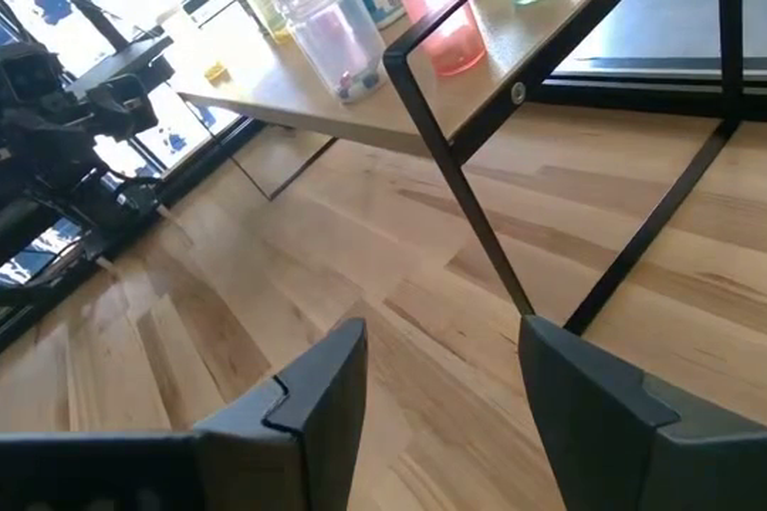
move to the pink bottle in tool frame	0.01 m right; 0.07 m up; 0.10 m forward
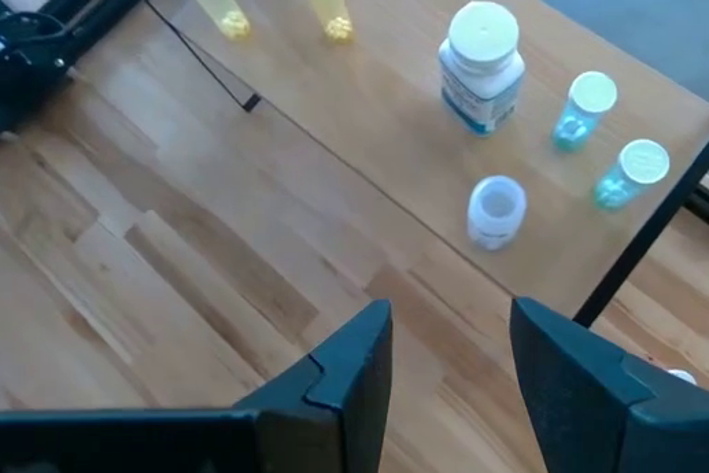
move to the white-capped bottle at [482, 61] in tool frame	0.03 m right; 0.06 m up; 0.17 m forward
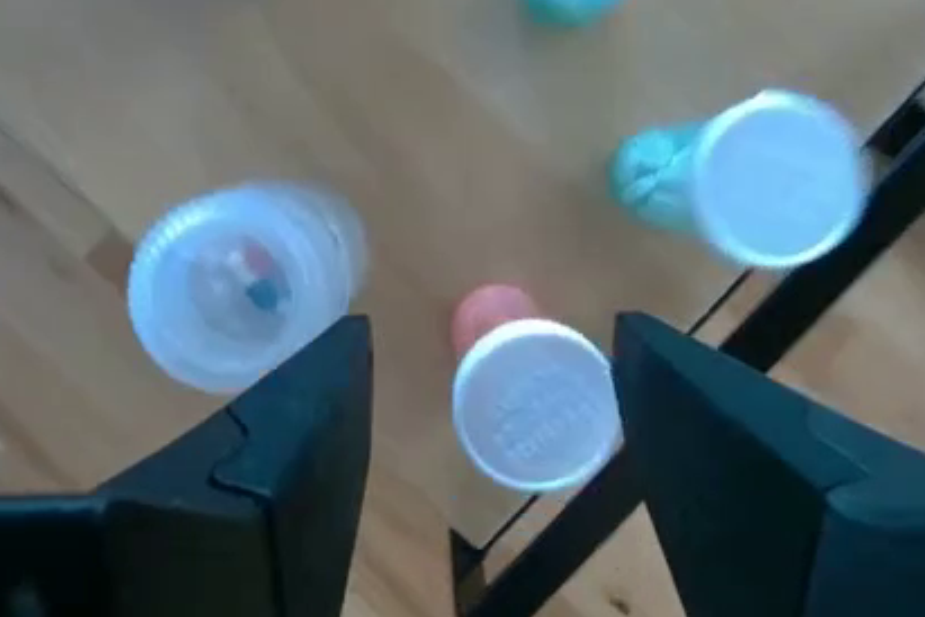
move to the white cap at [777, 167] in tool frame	0.04 m right; 0.02 m up; 0.01 m forward
